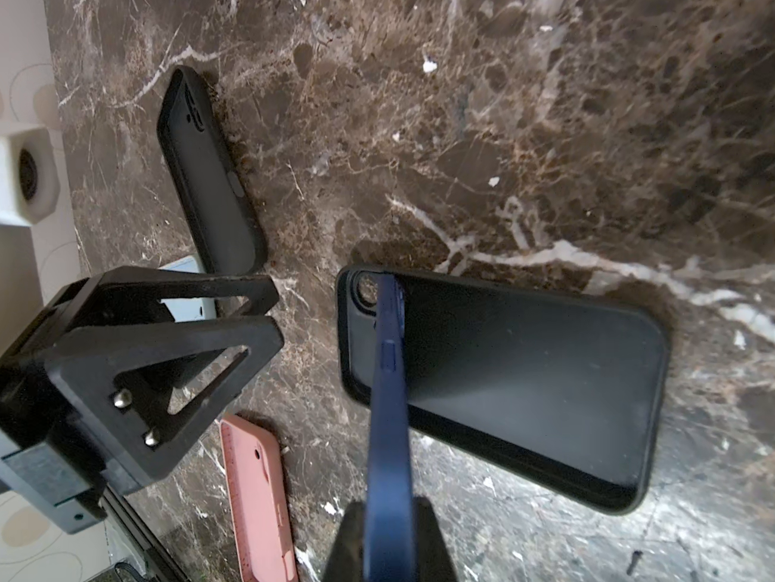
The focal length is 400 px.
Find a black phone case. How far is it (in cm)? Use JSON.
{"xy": [535, 372], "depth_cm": 15.9}
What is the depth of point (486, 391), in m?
0.17
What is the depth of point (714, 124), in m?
0.12
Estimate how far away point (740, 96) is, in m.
0.11
